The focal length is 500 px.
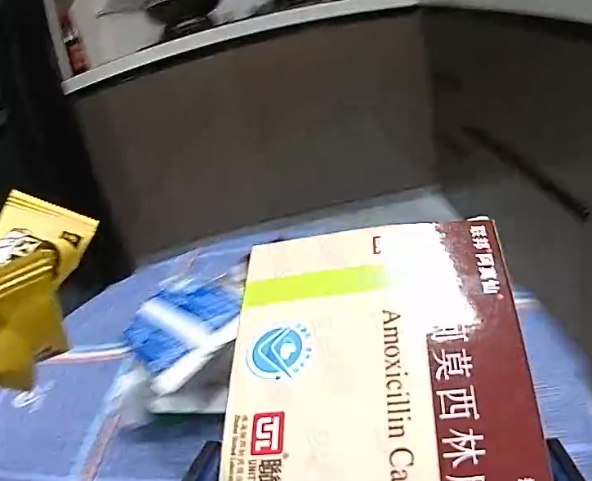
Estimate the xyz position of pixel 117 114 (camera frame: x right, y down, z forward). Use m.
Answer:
(-0.642, -0.457, 1.681)

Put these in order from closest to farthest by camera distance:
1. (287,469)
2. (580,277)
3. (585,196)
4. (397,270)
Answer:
(287,469)
(397,270)
(585,196)
(580,277)

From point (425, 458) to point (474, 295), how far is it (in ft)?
0.14

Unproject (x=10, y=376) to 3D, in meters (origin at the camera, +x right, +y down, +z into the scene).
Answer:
(-0.119, 0.049, 0.176)

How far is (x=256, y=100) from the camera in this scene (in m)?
1.69

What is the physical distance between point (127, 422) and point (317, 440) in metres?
0.33

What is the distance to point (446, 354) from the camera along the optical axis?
106 millimetres

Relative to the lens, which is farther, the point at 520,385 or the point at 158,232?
the point at 158,232

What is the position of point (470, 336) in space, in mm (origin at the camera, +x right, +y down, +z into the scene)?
(40, 22, 108)

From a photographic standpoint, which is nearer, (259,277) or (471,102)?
(259,277)

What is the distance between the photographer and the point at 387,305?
12.1 cm

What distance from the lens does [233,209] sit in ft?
6.13

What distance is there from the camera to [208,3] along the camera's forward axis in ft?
5.71

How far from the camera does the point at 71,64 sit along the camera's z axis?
1.85 meters

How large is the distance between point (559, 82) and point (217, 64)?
45.30 inches

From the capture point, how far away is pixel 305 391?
0.11 meters

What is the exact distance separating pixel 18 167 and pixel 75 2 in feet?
2.74

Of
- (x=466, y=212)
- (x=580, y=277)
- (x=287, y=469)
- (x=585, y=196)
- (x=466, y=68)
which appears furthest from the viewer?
(x=466, y=212)

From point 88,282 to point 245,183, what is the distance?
2.292ft

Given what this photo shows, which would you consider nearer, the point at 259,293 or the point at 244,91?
the point at 259,293

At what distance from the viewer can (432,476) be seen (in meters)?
0.09

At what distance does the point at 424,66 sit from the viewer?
1.65 m

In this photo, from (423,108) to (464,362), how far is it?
174.5 centimetres
